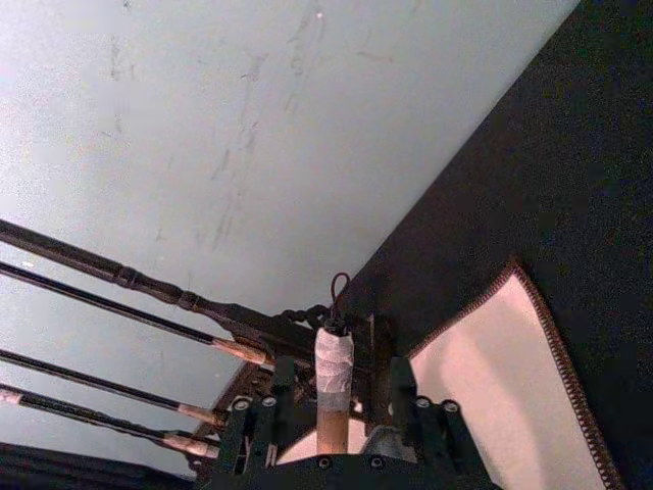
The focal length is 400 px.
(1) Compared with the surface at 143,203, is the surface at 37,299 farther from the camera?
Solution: Yes.
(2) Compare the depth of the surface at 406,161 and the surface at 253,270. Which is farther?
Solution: The surface at 253,270.
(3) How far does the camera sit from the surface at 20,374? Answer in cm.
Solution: 69.0 cm.
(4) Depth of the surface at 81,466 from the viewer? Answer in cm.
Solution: 92.5 cm.
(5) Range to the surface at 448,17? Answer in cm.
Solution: 28.4 cm.
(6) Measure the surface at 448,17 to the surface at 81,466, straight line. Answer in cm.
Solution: 113.8 cm.
